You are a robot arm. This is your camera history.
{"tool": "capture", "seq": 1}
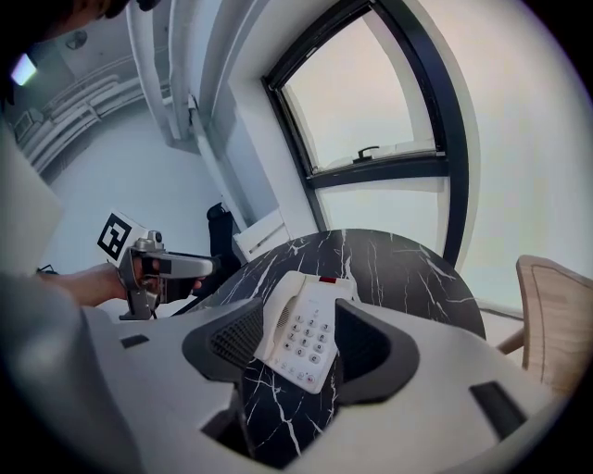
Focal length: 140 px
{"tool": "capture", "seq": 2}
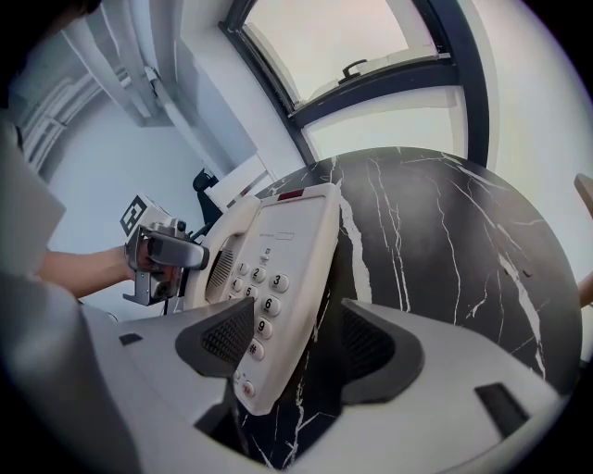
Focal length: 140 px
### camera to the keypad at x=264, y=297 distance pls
10.9 cm

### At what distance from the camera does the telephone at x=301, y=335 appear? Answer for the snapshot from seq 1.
21.9 cm

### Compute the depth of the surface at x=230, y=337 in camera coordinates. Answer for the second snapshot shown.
6.1 cm

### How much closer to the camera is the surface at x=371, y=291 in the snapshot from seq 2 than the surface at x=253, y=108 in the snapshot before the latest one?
63.0 cm

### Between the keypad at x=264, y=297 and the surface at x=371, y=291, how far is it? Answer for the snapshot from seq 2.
9.3 cm

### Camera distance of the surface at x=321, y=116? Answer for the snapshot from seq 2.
61.8 cm

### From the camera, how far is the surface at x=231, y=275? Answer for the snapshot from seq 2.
14.6 cm

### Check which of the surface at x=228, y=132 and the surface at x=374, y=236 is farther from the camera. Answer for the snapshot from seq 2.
the surface at x=228, y=132

